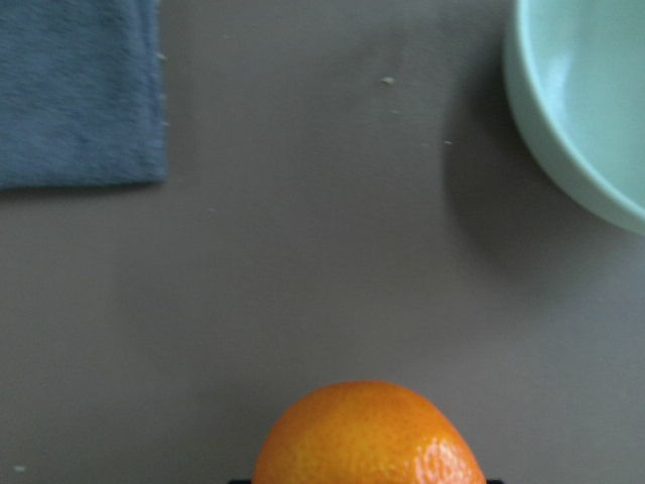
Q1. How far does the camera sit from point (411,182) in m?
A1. 0.196

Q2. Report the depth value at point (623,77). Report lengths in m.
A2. 0.195

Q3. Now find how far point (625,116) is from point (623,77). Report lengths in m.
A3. 0.017

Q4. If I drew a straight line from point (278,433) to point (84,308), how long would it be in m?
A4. 0.111

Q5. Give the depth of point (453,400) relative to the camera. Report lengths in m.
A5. 0.188

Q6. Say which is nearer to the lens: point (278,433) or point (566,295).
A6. point (278,433)

